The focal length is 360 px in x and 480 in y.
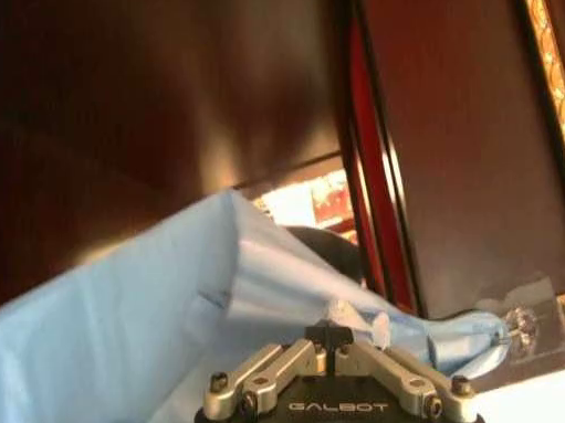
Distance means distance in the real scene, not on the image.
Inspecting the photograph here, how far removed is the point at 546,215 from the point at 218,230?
0.273 meters

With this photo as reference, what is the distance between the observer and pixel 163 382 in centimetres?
30.4

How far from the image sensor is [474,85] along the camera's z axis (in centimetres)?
30.3

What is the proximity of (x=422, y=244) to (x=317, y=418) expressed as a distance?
0.647 feet

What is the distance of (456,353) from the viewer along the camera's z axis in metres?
0.259

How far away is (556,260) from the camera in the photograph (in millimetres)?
274

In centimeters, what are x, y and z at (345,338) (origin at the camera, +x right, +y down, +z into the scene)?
(3.1, 4.7, 17.6)

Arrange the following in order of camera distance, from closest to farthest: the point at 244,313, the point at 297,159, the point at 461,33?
the point at 244,313
the point at 461,33
the point at 297,159

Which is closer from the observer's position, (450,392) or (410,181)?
(450,392)

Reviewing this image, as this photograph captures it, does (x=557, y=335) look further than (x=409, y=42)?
No

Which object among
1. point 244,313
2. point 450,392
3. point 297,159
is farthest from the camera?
point 297,159

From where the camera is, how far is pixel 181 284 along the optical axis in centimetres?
31.0

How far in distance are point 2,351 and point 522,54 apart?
0.482 m

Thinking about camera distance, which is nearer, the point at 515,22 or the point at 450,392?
the point at 450,392

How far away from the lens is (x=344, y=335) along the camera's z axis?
0.583 feet

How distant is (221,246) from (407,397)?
0.666 feet

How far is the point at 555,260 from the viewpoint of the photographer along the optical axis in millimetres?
274

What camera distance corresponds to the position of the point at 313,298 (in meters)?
0.264

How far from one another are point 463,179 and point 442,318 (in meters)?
0.090

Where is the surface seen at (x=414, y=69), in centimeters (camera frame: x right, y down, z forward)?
(11.7, -9.5, 31.3)

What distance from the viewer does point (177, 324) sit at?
0.306 metres

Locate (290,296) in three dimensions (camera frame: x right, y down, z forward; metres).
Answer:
(0.006, 0.047, 0.266)

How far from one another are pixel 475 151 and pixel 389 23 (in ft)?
0.379
